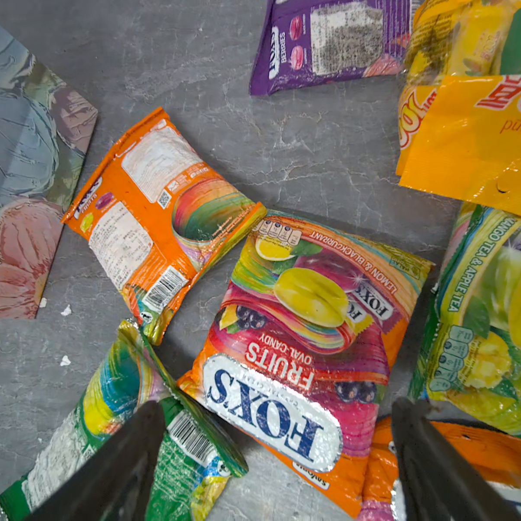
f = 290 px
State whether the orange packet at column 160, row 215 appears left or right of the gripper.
In the photo, the orange packet at column 160, row 215 is found to the left of the gripper.

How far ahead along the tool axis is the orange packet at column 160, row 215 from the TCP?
Projected onto the approach axis, the distance from the fingertips to the orange packet at column 160, row 215 comes to 16.1 cm.

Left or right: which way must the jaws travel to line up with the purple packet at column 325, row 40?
The side of the gripper that the purple packet at column 325, row 40 is on is the right.

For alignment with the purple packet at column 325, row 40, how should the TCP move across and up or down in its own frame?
In the gripper's own frame, pointing the fingers straight at the purple packet at column 325, row 40 calls for a shift of 4.7 cm to the right and 12.4 cm up.

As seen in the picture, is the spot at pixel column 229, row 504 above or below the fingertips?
The spot at pixel column 229, row 504 appears below the fingertips in the picture.

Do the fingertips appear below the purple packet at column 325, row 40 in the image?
Yes.

